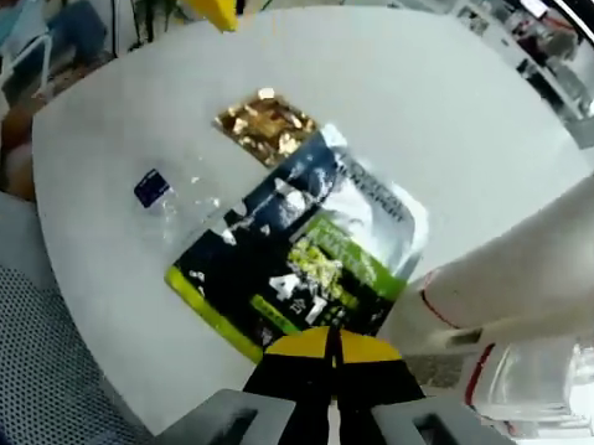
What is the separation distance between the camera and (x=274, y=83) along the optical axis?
21.5 centimetres

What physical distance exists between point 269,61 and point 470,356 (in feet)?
0.919

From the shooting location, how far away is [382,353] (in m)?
0.080

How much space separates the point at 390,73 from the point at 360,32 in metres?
0.104

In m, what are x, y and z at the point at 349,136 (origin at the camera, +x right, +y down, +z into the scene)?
(0.042, -0.071, 0.206)

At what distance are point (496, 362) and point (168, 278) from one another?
16.1 cm

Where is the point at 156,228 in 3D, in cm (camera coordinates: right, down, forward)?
(-8.7, 0.5, 14.7)

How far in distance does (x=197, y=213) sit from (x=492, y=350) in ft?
0.553

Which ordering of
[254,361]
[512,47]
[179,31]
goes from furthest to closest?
1. [512,47]
2. [179,31]
3. [254,361]

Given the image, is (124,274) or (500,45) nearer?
(124,274)

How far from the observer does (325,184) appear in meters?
0.178

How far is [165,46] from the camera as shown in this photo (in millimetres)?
211

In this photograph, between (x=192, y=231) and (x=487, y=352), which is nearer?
(x=487, y=352)

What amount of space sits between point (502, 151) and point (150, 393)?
447 mm

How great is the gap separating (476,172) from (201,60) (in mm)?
312

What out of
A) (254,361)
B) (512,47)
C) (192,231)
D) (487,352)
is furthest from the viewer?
(512,47)

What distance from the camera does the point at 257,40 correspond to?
240mm

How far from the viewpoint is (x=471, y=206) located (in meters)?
0.211

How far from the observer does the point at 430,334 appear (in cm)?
14.7

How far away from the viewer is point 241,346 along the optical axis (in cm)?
13.1

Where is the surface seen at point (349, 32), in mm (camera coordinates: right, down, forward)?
(63, -265, 292)

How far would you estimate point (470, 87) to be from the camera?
328 mm

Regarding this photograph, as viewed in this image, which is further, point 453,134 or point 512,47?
point 512,47
